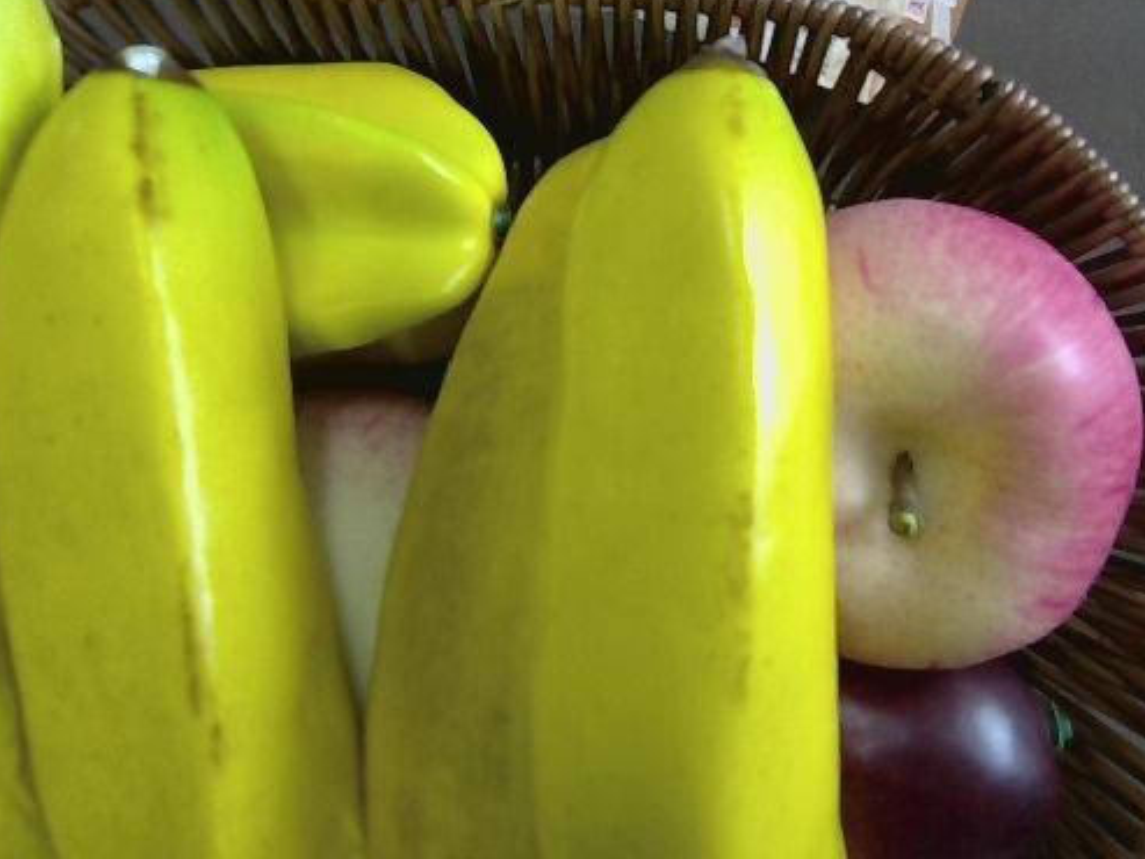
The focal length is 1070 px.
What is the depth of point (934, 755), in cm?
19.6
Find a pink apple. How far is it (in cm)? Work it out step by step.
Pixel: (990, 405)
Endpoints: (983, 212), (993, 655)
Apparent size = sqrt((993 - 983)^2 + (655 - 212)^2) = 443 px
True size ≈ 7.4 cm
Depth = focal length * true size / apparent size = 1070 * 7.4 / 443 = 17.9 cm
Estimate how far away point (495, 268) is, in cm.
19.8
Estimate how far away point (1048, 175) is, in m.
0.205
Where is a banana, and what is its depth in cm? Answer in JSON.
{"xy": [191, 725], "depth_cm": 14.9}
